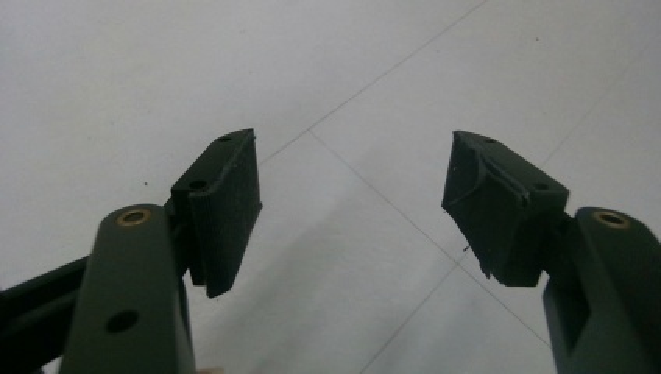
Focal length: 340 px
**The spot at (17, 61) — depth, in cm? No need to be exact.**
Roughly 19cm from the viewpoint.

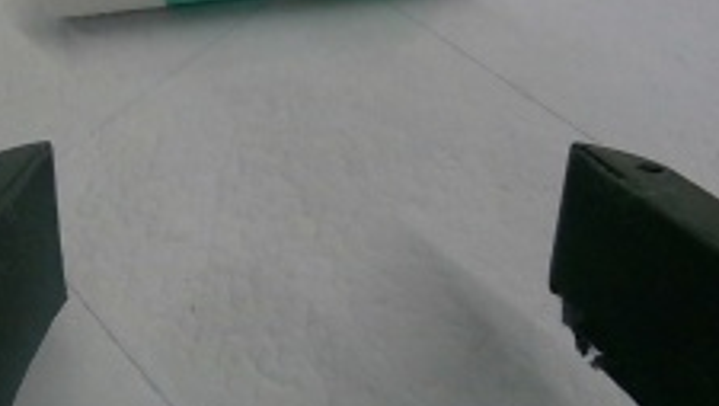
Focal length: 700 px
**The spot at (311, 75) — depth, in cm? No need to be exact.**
Roughly 15cm from the viewpoint.

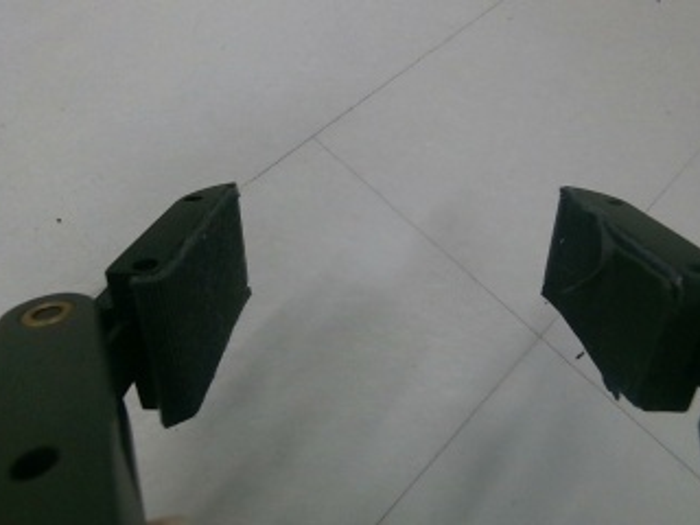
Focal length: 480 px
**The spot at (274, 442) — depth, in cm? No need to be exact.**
Roughly 12cm from the viewpoint.

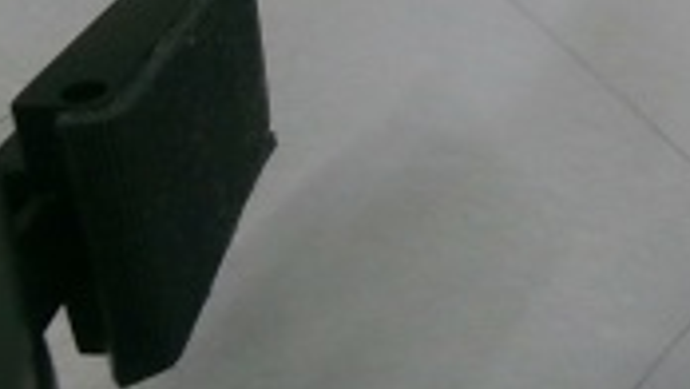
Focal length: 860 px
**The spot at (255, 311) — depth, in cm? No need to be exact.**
Roughly 13cm from the viewpoint.

